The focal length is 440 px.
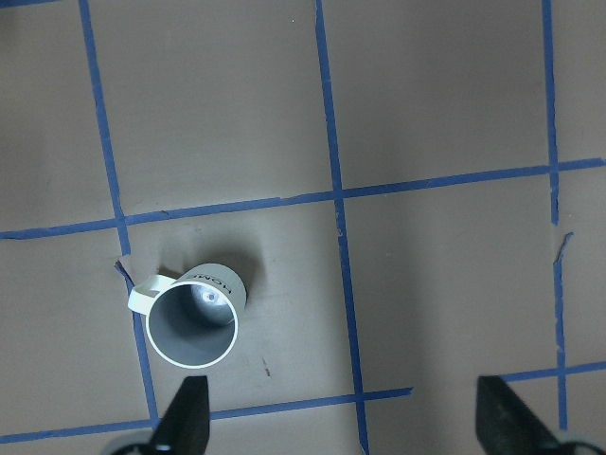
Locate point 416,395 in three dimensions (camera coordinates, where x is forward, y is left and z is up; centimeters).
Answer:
(51.3, -12.8, -19.8)

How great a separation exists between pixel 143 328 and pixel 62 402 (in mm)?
132

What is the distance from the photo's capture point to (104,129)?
0.467m

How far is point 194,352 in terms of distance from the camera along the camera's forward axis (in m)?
0.433

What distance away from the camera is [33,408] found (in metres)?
0.506

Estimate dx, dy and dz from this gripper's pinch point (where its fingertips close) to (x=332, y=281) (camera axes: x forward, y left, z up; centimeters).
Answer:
(33.4, -1.7, -0.3)

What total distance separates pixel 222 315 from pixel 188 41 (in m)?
0.298

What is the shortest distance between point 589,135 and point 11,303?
66.8 cm

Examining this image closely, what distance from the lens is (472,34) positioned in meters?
0.462

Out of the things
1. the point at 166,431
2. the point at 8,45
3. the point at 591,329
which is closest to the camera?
the point at 166,431

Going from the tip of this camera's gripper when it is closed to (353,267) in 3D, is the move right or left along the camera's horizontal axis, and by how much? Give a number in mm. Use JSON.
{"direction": "right", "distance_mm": 40}

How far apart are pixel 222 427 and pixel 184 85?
0.389m

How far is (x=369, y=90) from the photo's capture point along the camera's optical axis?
1.534ft

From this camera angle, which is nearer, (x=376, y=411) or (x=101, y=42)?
(x=101, y=42)

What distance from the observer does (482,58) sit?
465mm

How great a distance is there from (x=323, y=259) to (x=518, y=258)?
22.1cm

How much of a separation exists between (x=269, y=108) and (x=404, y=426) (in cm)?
39.7

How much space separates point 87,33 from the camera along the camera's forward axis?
45.3cm

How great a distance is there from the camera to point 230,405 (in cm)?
51.1

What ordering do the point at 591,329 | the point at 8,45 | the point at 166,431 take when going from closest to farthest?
the point at 166,431
the point at 8,45
the point at 591,329

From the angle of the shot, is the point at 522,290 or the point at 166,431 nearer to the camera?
the point at 166,431

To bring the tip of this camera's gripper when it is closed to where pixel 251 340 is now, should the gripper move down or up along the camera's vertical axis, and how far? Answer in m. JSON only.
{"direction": "down", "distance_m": 0.072}

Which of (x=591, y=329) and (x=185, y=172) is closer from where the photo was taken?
(x=185, y=172)

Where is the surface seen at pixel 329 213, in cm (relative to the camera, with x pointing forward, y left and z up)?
(48.4, -2.5, 1.4)

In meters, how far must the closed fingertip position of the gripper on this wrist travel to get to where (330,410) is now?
0.387

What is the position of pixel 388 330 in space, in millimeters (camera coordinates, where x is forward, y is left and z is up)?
(503, -94, -119)

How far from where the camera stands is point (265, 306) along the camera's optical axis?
497 mm
